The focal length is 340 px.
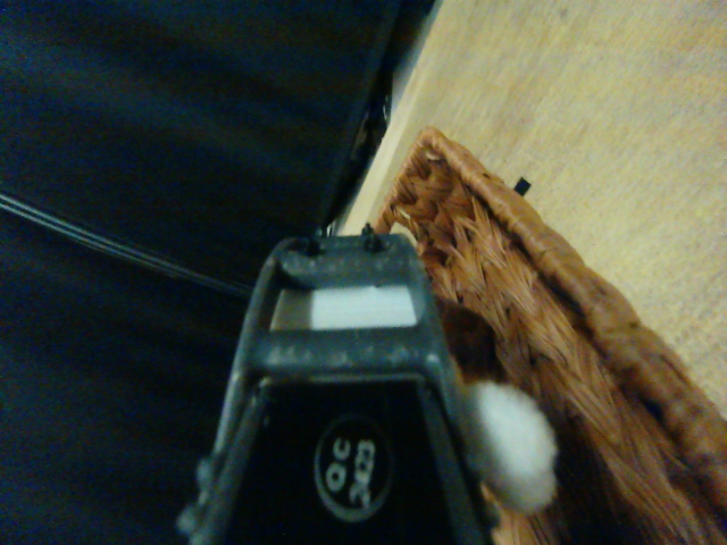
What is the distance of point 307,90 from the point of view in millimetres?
465

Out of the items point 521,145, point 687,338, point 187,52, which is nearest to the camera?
point 687,338

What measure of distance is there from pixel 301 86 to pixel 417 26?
170 mm

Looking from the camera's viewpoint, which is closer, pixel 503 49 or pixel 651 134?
pixel 651 134

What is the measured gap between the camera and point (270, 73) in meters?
0.452

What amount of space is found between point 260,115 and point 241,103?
0.092 feet

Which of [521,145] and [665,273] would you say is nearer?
[665,273]

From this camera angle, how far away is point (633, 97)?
0.162 metres

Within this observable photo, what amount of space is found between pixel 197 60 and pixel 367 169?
0.268 m

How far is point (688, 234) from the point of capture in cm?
12.9

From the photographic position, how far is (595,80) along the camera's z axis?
0.607ft

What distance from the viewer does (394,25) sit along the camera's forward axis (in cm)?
44.0

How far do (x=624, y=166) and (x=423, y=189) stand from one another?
105mm

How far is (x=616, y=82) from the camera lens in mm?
172

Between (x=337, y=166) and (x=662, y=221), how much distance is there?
16.45 inches

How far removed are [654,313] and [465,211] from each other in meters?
0.112

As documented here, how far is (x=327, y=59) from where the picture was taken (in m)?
0.448

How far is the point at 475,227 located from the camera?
0.217 m

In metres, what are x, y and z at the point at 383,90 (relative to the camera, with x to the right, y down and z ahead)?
(0.079, -0.234, 0.484)

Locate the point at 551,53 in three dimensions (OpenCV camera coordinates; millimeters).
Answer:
(148, -134, 221)

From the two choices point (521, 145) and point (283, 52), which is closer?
point (521, 145)

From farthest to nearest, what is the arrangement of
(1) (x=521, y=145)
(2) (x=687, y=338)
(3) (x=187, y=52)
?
(3) (x=187, y=52), (1) (x=521, y=145), (2) (x=687, y=338)

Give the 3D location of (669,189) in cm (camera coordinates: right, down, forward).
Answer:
(14.4, -2.9, 13.9)
